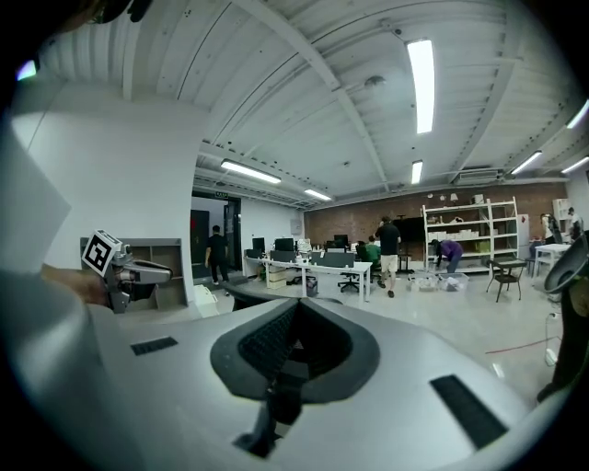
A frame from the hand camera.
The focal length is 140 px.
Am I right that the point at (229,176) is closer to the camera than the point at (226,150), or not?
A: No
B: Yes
A
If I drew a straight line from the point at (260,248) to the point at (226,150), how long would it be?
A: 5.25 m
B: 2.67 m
B
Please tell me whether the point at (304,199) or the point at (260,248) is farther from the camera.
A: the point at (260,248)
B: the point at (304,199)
B
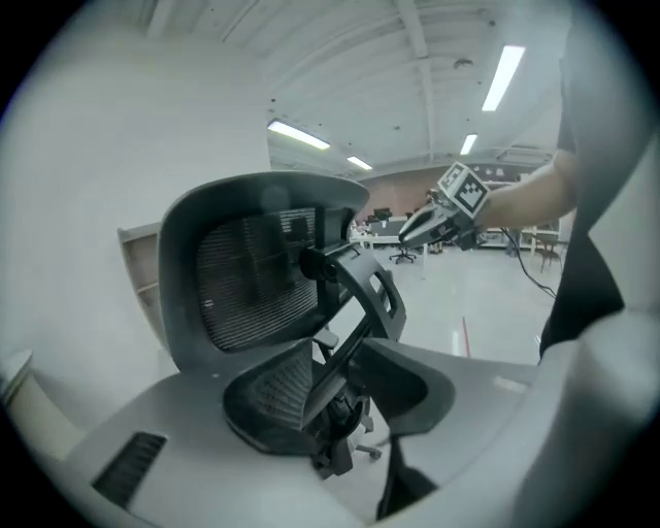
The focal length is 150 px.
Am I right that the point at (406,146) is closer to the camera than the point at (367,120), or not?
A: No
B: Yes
A
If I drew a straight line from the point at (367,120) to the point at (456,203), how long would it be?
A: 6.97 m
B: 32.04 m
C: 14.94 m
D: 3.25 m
D
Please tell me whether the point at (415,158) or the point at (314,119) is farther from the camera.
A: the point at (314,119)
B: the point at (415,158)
B
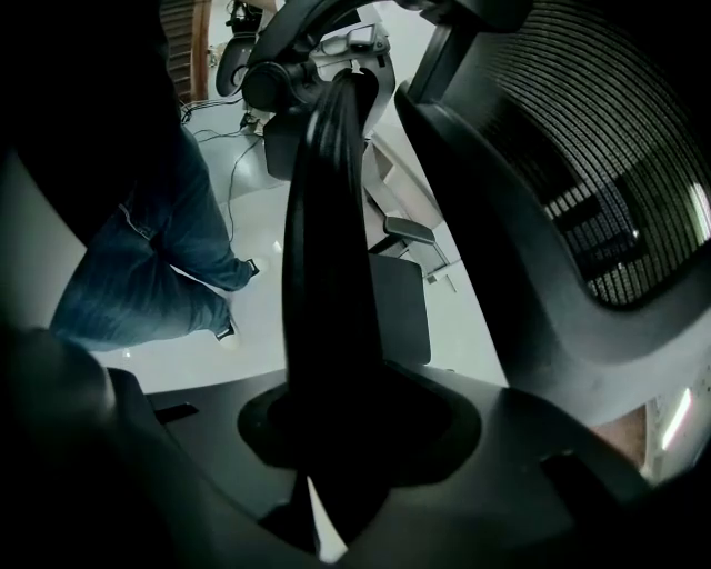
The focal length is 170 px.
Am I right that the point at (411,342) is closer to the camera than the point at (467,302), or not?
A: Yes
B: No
A
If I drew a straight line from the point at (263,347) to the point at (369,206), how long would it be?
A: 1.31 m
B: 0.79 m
A
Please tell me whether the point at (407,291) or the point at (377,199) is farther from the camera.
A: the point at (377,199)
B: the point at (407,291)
A
